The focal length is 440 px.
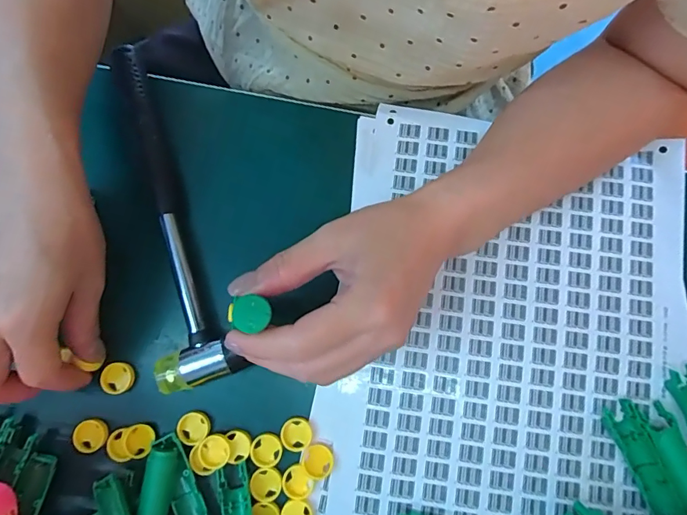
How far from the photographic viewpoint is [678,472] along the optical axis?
26.1cm

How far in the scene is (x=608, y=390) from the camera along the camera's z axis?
0.28 metres

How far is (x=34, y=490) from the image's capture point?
27.2 centimetres

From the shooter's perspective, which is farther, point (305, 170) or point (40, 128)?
point (305, 170)

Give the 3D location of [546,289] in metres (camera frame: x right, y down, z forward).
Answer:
(0.133, 0.021, 0.290)

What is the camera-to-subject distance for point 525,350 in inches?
11.14

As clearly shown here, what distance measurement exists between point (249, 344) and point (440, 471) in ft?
0.50

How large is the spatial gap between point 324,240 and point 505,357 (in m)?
0.15

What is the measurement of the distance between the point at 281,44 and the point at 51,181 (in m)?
0.21

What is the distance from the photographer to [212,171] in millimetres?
310

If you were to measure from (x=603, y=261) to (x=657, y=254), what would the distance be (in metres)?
0.04

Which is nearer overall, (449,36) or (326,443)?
(449,36)

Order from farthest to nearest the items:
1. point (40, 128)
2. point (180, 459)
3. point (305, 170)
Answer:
point (305, 170) → point (180, 459) → point (40, 128)

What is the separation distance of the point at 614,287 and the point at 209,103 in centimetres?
30.7

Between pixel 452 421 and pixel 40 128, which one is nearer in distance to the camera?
pixel 40 128

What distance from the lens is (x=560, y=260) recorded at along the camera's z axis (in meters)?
0.29

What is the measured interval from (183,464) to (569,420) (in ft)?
0.79

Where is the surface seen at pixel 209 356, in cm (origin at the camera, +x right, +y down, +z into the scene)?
(-8.1, 6.0, 26.6)

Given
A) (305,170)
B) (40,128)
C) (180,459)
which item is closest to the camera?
(40,128)

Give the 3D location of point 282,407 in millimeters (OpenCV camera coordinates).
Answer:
(-40, 97, 284)

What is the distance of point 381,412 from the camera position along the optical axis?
0.28 m

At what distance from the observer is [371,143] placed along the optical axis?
1.019ft

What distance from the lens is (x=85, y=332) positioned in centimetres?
26.3
